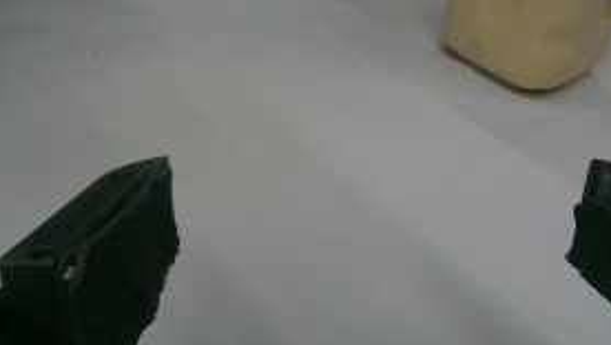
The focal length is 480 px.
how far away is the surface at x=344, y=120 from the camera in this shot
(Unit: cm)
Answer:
Roughly 24.3 centimeters from the viewpoint.
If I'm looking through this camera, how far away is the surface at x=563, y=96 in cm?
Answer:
The camera is 27.6 centimeters from the surface at x=563, y=96.
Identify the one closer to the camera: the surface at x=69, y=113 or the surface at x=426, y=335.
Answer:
I'd say the surface at x=426, y=335.
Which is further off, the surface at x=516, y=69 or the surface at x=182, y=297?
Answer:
the surface at x=516, y=69
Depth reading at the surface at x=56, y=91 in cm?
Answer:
The surface at x=56, y=91 sits about 24.3 centimeters away.
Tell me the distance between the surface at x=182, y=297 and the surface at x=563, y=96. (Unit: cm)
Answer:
The distance is about 24.0 centimeters.
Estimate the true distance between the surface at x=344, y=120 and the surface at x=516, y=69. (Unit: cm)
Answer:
10.7 centimeters
